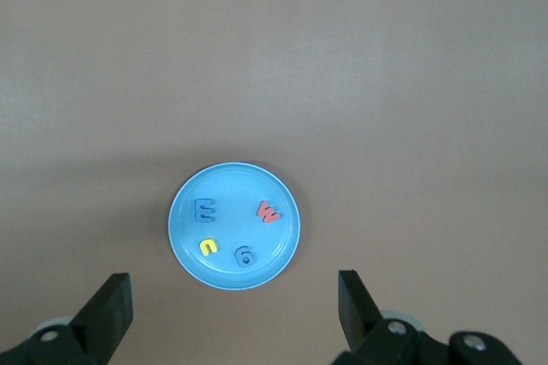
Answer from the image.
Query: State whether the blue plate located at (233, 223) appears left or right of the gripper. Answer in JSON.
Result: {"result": "left"}
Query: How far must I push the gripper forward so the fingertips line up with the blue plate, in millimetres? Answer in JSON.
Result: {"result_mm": 374}
